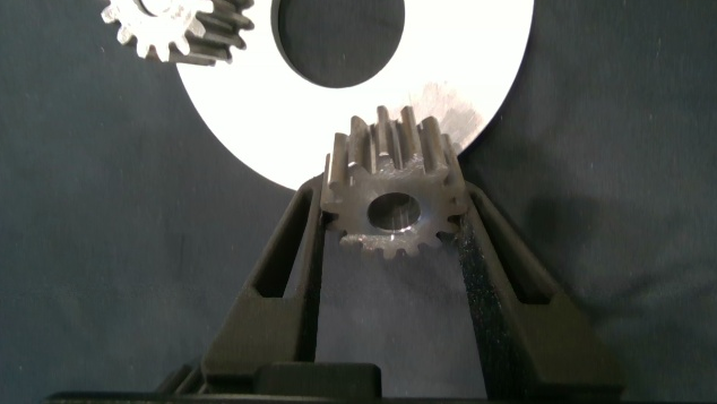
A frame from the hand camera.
(1) From the camera, how far is pixel (484, 49) (inches)? Leave out the unit.
Solution: 5.1
(2) How do pixel (118, 223) and the white plate at (471, 77) compare, which is closer to the camera?
Solution: white plate at (471, 77)
(3) Compute the depth of pixel (67, 327) in camera coordinates. Report lengths in inches. Leave out the unit.
Solution: 8.4
(4) Please tell me whether pixel (232, 376) or pixel (143, 179) is farther from the camera.
Solution: pixel (143, 179)
(5) How far does pixel (492, 229) lie from the point of view of this shot (inches)? Leave out the unit.
Solution: 3.9
(6) Range to pixel (659, 74) (inches)? Leave out the unit.
Solution: 5.3
